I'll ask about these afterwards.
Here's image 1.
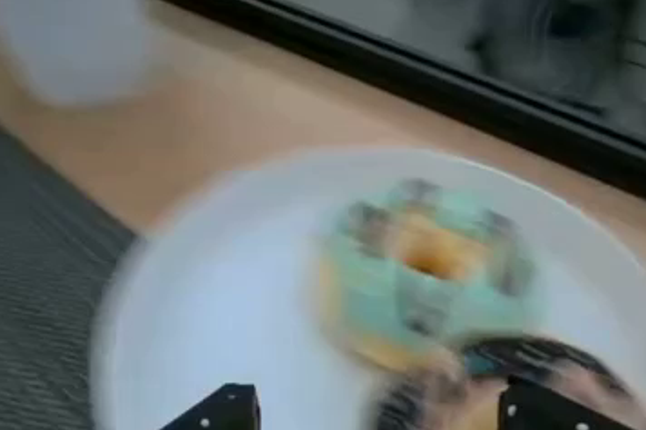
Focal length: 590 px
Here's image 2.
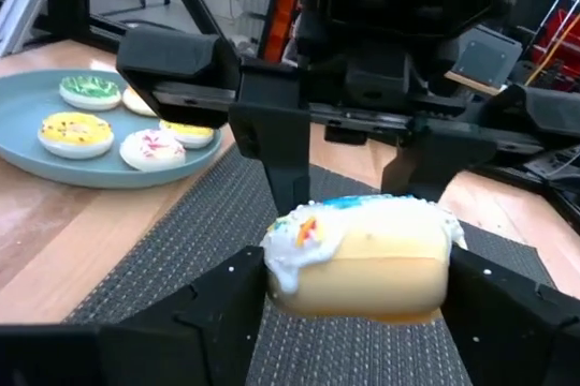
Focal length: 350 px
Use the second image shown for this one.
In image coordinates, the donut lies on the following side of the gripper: left.
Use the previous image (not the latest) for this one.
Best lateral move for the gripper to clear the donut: left.
